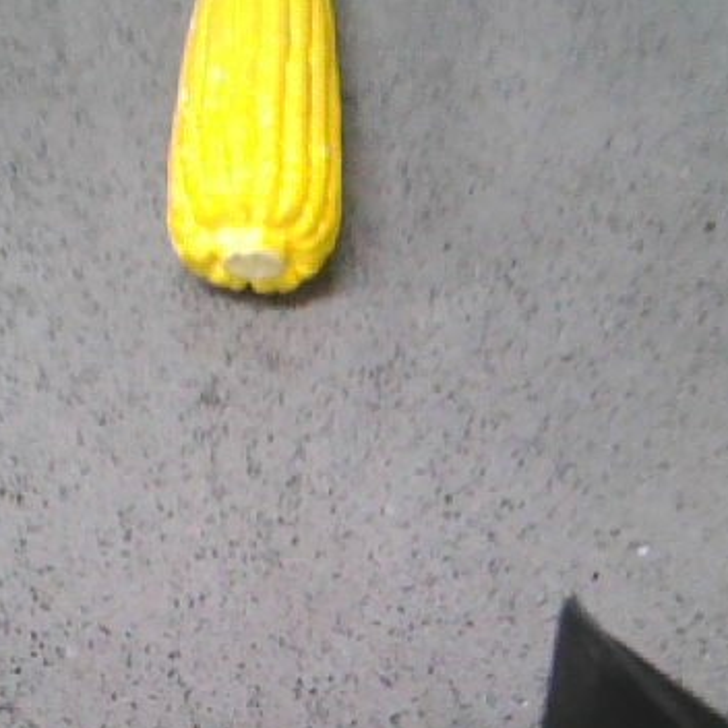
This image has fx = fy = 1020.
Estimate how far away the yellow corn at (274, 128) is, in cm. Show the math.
Real size ~ 4.9 cm
Endpoints: (174, 128), (340, 128)
Size in the image = 340 - 174 = 166 px
Distance = focal length * real size / size in the image = 1020 * 4.9 / 166 = 30.1 cm
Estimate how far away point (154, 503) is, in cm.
27.6
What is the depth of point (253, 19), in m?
0.313
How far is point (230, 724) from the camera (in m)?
0.245
